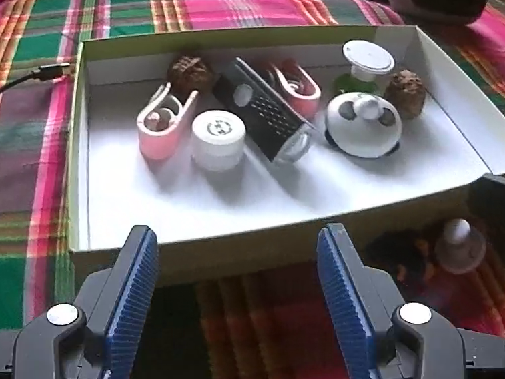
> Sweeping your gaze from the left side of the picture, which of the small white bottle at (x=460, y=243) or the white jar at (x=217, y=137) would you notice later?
the small white bottle
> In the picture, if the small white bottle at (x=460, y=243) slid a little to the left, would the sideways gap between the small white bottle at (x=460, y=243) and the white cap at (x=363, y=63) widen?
no
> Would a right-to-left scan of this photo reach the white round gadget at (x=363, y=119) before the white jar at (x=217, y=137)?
yes
